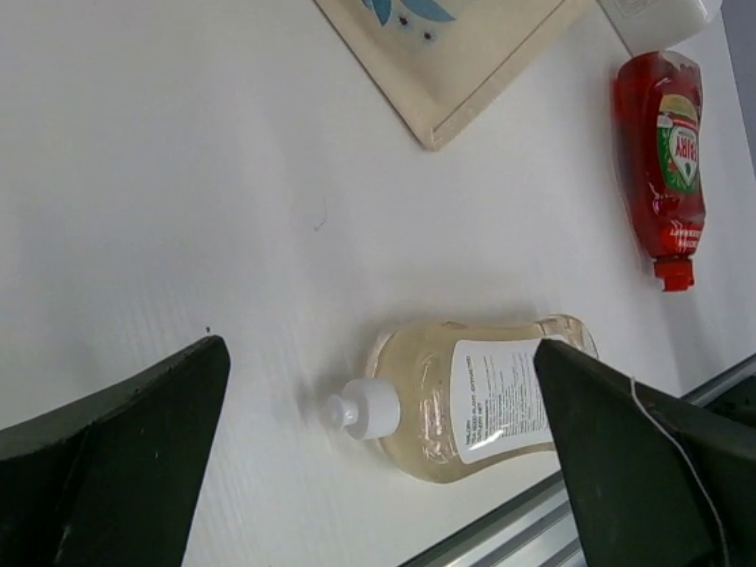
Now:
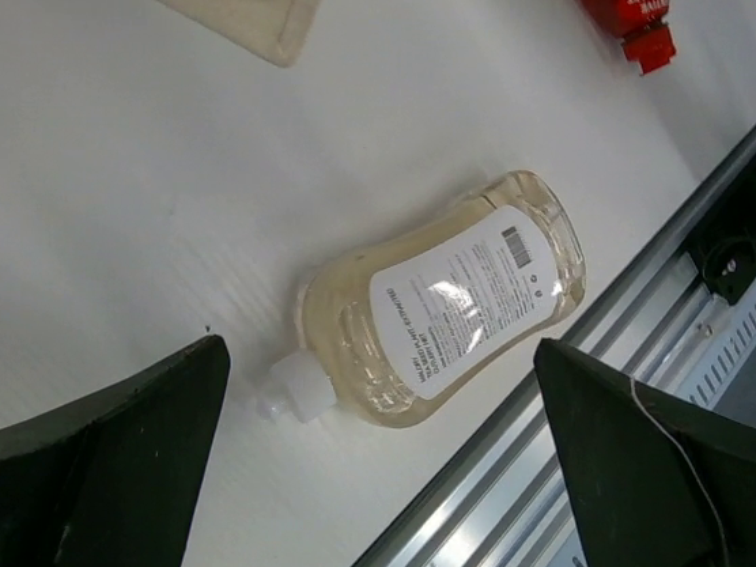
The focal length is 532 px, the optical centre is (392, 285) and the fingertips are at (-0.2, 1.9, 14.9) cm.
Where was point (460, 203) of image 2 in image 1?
[524, 320]
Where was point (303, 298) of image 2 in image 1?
[384, 343]
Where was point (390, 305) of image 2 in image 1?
[465, 369]
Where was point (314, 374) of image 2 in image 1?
[390, 398]
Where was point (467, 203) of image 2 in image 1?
[526, 323]
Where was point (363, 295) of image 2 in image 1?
[447, 352]
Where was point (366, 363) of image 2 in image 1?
[429, 409]
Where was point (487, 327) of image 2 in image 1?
[525, 422]
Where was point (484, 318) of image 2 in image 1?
[525, 415]
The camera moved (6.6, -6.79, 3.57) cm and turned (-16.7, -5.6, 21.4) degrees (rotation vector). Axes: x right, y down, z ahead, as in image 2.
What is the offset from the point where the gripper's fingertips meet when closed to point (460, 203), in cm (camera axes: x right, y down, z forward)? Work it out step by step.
Match in image 1: (524, 320)
Lens distortion: small
Corrected for the turn = (524, 320) rotated by (16.7, 5.6, -21.4) degrees = (560, 100)
Parallax in y = 100 - 203 = -103 px
Pixels from centre = 100 - 285 = -185 px
Depth = (focal length * move down - pixels from centre * move ahead) / parallax = (532 * (-6.79) - (-185) * 3.57) / (-103) = (-3612.28 - (-660.45)) / (-103) = -2951.83 / (-103) = 28.7 cm
Right of the camera = (x - centre x) * depth / focal length = (460 - 392) * 28.7 / 532 = 3.7 cm
Down from the camera = (y - centre y) * depth / focal length = (203 - 285) * 28.7 / 532 = -4.4 cm
Offset = (right, down, depth) - fingertips = (3.7, -4.4, 28.7) - (-0.2, 1.9, 14.9) = (3.9, -6.3, 13.8) cm
Is that point where the fingertips would close? no
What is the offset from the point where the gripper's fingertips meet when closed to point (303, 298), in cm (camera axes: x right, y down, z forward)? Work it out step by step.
Match in image 1: (384, 343)
Lens distortion: small
Corrected for the turn = (384, 343) rotated by (16.7, 5.6, -21.4) degrees = (428, 179)
Parallax in x = 428 - 303 = 125 px
Pixels from centre = 428 - 392 = 36 px
Depth = (focal length * move right - pixels from centre * move ahead) / parallax = (532 * 6.6 - 36 * 3.57) / 125 = (3511.2 - 128.52) / 125 = 3382.68 / 125 = 27.1 cm
Right of the camera = (x - centre x) * depth / focal length = (303 - 392) * 27.1 / 532 = -4.5 cm
Down from the camera = (y - centre y) * depth / focal length = (298 - 285) * 27.1 / 532 = 0.7 cm
Offset = (right, down, depth) - fingertips = (-4.5, 0.7, 27.1) - (-0.2, 1.9, 14.9) = (-4.3, -1.2, 12.2) cm
Is that point where the fingertips would close? no
